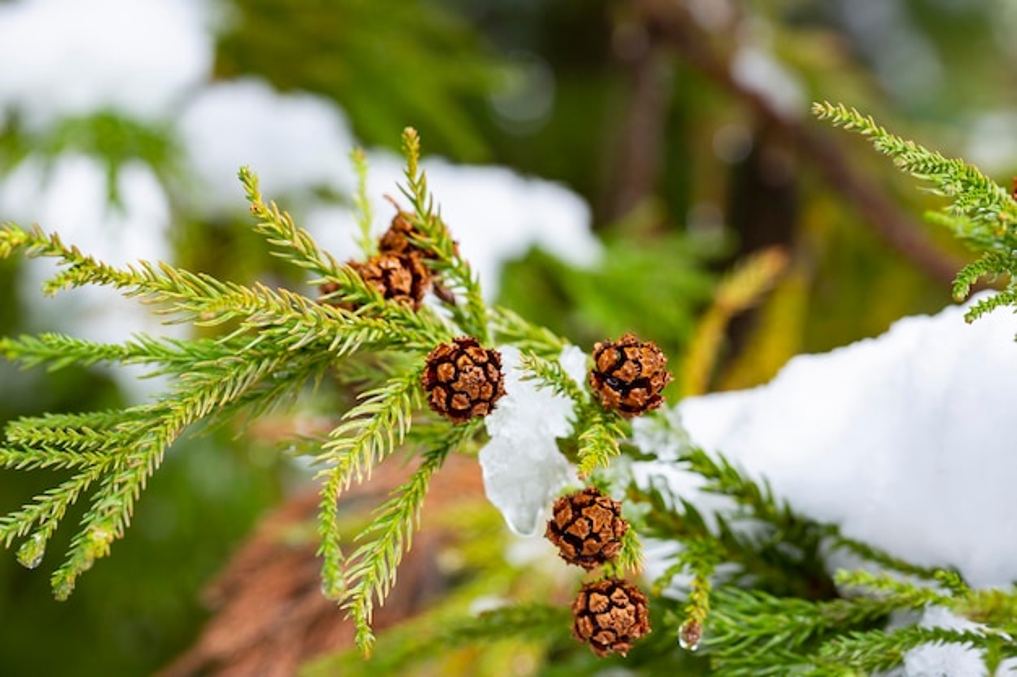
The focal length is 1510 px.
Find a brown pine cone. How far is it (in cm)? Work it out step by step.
Location: (629, 375)
Edges: (598, 343), (657, 406)
Size in pixels = √((657 - 598)² + (406 - 343)²) = 86 px
Physical size ≈ 1.9 cm
Distance from the camera = focal length · physical size / size in pixels = 1510 · 1.9 / 86 = 33.4 cm
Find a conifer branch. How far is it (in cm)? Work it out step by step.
Location: (359, 460)
Edges: (324, 586), (397, 375)
Size in pixels = √((397 - 324)² + (586 - 375)²) = 223 px
Physical size ≈ 4.7 cm
Distance from the camera = focal length · physical size / size in pixels = 1510 · 4.7 / 223 = 31.8 cm
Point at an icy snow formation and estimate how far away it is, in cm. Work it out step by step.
Location: (528, 445)
Edges: (517, 533), (567, 348)
Size in pixels = √((567 - 517)² + (533 - 348)²) = 192 px
Physical size ≈ 4.5 cm
Distance from the camera = focal length · physical size / size in pixels = 1510 · 4.5 / 192 = 35.4 cm
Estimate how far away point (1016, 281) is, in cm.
31.7
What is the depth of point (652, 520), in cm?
37.0
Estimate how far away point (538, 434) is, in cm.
35.2
